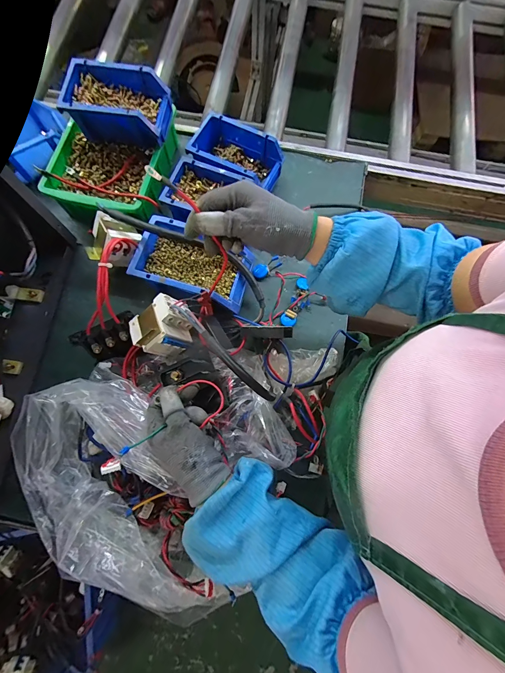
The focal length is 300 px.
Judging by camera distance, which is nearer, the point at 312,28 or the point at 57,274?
the point at 57,274

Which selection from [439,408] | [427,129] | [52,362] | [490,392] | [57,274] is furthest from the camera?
[427,129]

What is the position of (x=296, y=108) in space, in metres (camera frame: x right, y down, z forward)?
(0.232, -1.195, 1.553)

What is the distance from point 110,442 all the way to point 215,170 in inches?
18.36

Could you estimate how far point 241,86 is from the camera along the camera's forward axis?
4.651 ft

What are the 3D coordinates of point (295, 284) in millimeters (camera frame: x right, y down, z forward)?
(80, -96, 545)

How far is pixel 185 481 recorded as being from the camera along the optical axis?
0.33 meters

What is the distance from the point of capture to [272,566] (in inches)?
11.41

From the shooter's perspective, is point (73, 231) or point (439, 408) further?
point (73, 231)

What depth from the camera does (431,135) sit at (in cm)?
143.3

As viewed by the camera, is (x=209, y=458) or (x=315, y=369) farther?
(x=315, y=369)

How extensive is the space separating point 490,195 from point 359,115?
111.2 cm

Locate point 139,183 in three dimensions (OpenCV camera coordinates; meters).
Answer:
(-0.209, -0.283, 0.547)

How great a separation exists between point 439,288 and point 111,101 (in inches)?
23.67

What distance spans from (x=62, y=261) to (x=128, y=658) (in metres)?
1.29

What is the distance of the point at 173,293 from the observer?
471 mm

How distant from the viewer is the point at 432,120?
1.44m

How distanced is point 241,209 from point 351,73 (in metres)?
0.71

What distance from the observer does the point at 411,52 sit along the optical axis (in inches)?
29.04

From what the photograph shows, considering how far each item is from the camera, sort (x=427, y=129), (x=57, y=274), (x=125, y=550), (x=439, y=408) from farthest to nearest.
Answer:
1. (x=427, y=129)
2. (x=57, y=274)
3. (x=125, y=550)
4. (x=439, y=408)

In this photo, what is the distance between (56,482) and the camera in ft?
1.28

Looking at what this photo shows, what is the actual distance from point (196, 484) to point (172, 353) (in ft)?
0.65

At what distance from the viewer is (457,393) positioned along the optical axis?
0.663ft
